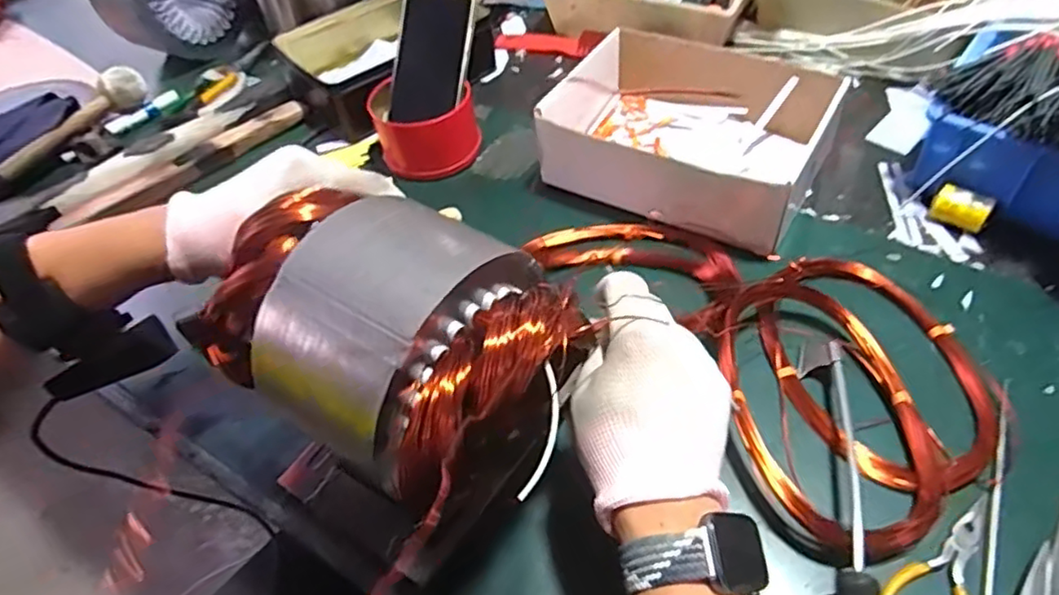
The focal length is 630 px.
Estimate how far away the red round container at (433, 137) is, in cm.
65.5
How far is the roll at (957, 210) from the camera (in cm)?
55.8
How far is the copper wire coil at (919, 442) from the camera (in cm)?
45.8
